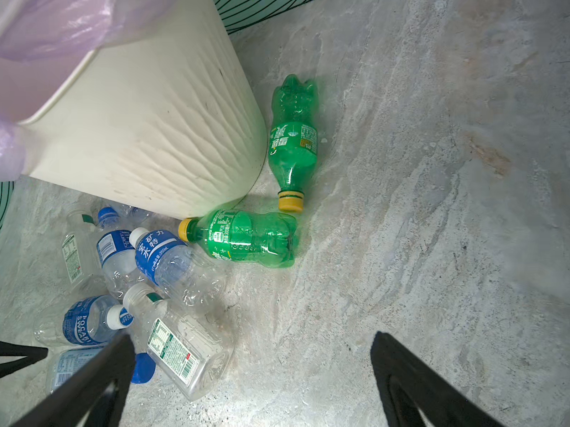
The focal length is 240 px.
Q: Sweeping sideways from the photo's centre, which direction gets you to the edge without ever passing the white cap seen at column 119, row 319, right or left?
1. right 2. left
A: 1
Q: If someone viewed this photo upside down, would the yellow cap seen at column 290, row 199 look higher than the white cap seen at column 119, row 319 to them?
1. no 2. yes
A: 1
Q: Exchanging the yellow cap seen at column 290, row 199 with the white cap seen at column 119, row 319, does the white cap seen at column 119, row 319 travel toward the image's left or right side?
1. left 2. right
A: 2
